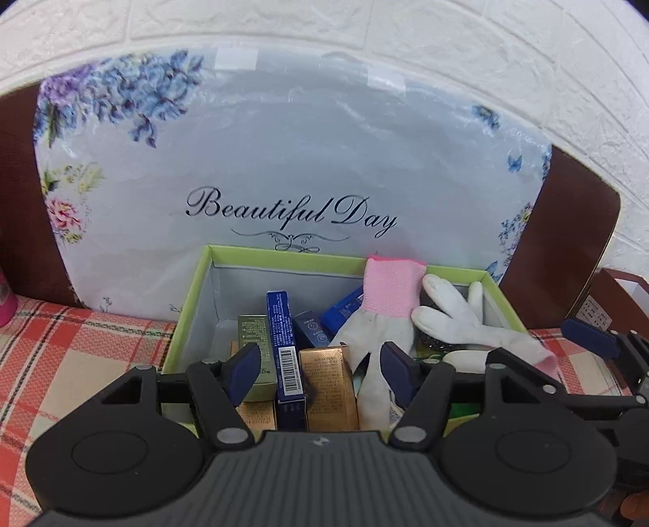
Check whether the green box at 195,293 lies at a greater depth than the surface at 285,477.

Yes.

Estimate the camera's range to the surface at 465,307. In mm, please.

Around 257 mm.

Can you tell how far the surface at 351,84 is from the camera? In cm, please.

Around 18.1 cm.

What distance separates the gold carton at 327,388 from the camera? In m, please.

Around 0.193 m.

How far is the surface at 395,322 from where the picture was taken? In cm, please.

Around 22.9 cm.

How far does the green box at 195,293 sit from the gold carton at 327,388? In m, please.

Around 0.114 m.

